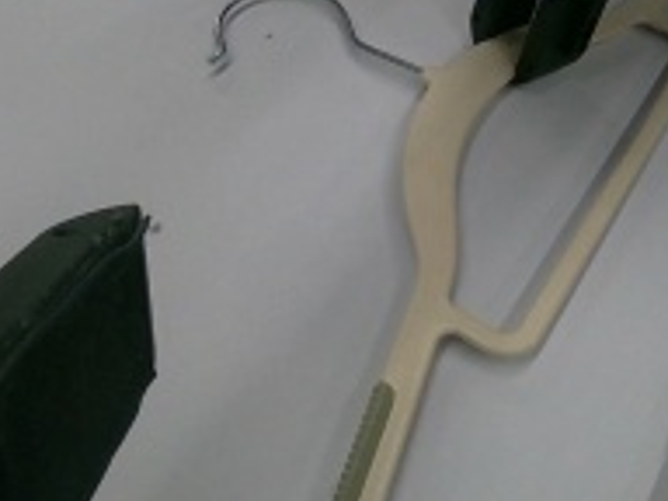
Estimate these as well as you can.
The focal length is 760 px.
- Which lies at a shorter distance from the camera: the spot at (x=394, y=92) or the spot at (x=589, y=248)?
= spot at (x=589, y=248)
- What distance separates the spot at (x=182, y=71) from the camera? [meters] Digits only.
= 0.257
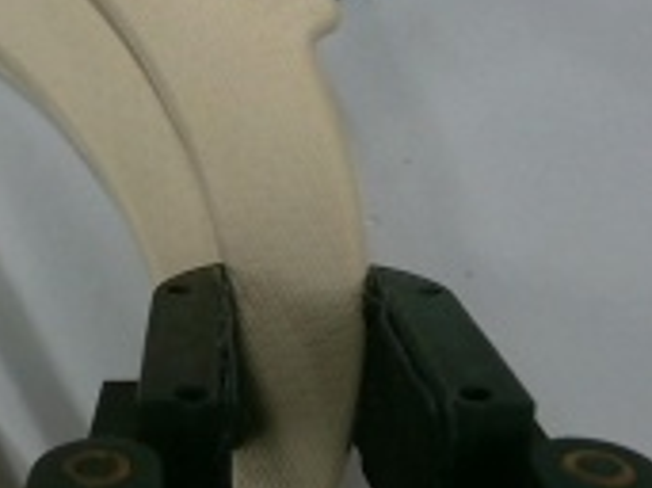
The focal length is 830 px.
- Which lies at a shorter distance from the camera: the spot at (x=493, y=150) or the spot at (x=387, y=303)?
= spot at (x=387, y=303)
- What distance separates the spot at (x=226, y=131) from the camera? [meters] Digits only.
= 0.094
